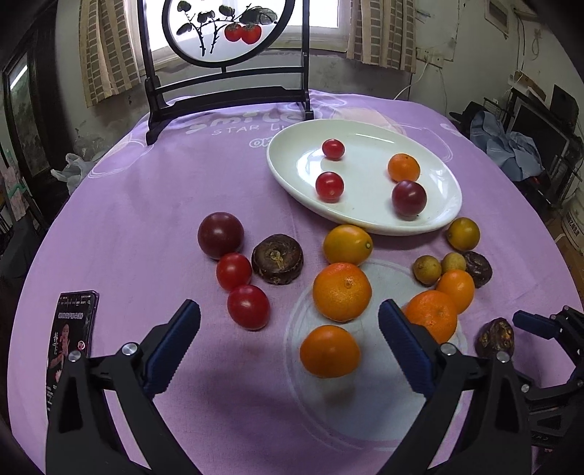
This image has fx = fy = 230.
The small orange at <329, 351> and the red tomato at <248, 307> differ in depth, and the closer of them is the small orange.
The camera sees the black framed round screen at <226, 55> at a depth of 0.327 m.
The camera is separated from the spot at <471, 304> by 0.158 m.
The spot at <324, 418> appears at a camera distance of 0.113 m.
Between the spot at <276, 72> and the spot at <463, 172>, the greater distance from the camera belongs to the spot at <276, 72>.
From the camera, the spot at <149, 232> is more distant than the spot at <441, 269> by 0.042 m.
